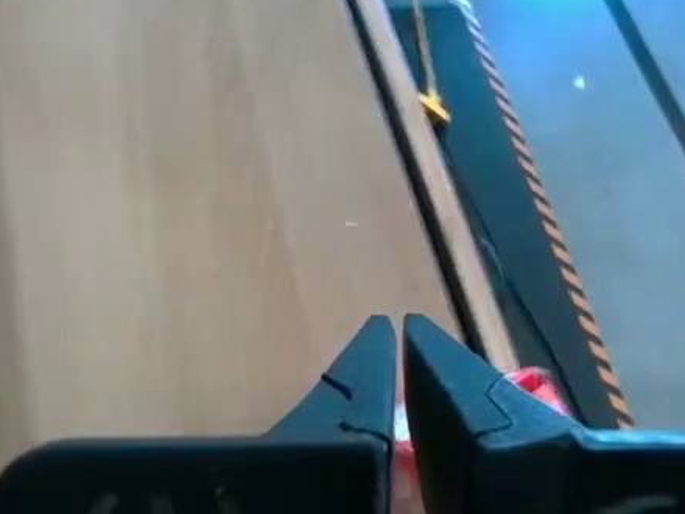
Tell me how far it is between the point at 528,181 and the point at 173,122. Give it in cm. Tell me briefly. Measured point to point, the point at 528,181 and the point at 173,122 are 124.1 centimetres apart.
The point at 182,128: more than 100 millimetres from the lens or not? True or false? True
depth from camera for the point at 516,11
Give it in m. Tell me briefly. From where the picture was taken, the point at 516,11 is about 1.564 metres away.
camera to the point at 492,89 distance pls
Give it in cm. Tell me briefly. In camera coordinates, the point at 492,89 has a depth of 141.6 centimetres.
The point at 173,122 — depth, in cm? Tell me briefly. Measured from the camera, the point at 173,122 is 26.8 centimetres away.
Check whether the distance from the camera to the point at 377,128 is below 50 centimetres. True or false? True
